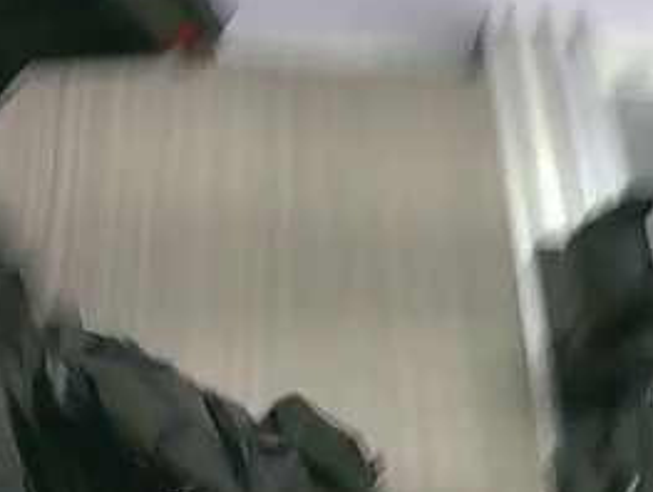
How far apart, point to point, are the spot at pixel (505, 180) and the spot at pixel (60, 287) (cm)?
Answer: 30.3 centimetres
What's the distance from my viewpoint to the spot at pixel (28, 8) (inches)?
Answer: 11.8 inches
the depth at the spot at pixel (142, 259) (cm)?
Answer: 62.9 centimetres
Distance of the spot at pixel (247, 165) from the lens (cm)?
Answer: 67.9 centimetres
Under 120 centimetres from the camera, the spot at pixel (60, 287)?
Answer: yes
